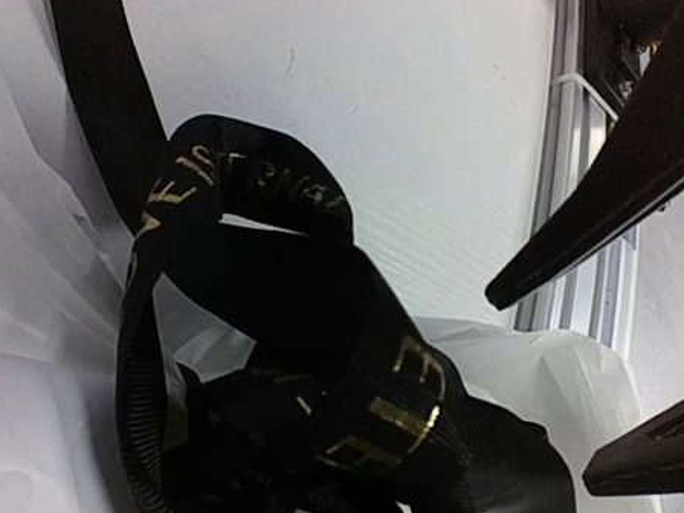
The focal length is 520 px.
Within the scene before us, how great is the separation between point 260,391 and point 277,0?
0.541 ft

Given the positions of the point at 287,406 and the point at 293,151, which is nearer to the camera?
the point at 287,406

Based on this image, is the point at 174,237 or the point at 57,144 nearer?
the point at 174,237

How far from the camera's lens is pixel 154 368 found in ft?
0.26

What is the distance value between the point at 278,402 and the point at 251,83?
134mm

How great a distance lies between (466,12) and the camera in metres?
0.26

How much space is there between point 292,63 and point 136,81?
0.06m

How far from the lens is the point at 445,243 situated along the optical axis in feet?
0.71

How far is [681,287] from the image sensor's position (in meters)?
0.35

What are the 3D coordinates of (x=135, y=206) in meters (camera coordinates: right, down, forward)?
(-0.061, -0.015, 0.145)

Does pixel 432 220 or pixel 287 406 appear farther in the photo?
pixel 432 220

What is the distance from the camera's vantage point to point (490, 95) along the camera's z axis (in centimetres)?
25.5

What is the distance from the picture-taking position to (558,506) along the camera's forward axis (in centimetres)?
11.1

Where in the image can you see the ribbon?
[342, 364]

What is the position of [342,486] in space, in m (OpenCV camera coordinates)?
(0.000, 0.036, 0.077)

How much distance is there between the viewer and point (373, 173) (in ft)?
0.66

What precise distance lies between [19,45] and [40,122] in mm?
28

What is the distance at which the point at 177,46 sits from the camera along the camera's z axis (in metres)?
0.16
